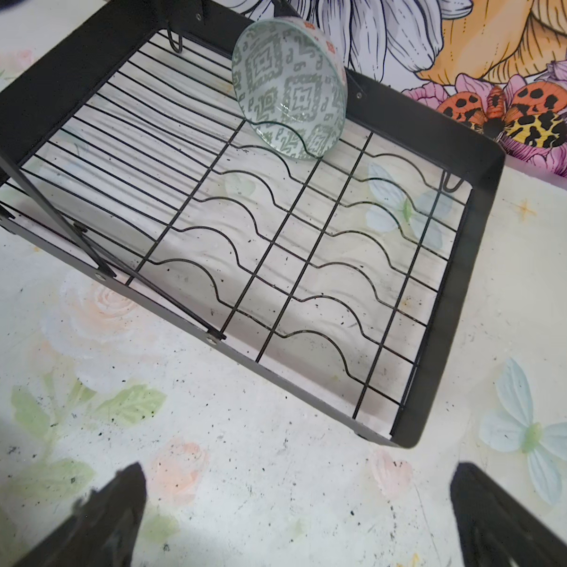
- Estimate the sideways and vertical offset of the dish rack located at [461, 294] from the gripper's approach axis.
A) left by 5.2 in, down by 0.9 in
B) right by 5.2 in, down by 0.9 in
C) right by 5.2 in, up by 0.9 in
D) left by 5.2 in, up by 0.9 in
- B)
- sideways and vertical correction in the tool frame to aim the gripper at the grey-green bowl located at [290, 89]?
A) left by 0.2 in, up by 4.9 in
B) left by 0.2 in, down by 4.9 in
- A)
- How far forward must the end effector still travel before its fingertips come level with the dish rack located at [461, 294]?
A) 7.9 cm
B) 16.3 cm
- B)
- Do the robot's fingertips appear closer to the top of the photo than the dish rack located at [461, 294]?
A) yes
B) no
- B)
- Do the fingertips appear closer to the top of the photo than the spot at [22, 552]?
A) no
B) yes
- B)
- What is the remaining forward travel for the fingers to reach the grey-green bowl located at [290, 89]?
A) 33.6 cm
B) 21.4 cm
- A)
